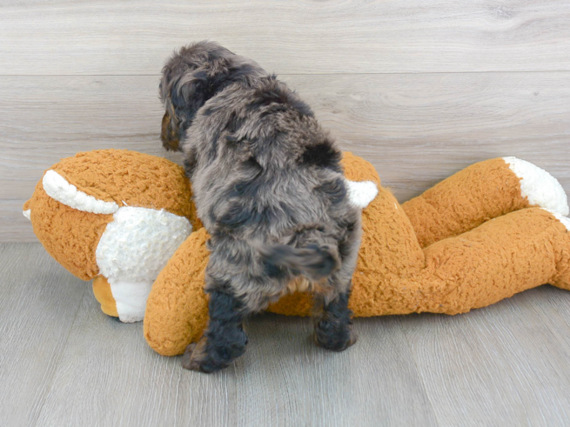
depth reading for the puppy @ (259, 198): 73.3 cm
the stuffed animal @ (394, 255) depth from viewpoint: 84.8 cm
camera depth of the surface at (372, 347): 81.8 cm
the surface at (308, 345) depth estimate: 82.0 cm
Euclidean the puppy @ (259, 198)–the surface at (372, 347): 22.9 cm
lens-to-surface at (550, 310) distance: 87.5 cm
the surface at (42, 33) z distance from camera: 95.7 cm
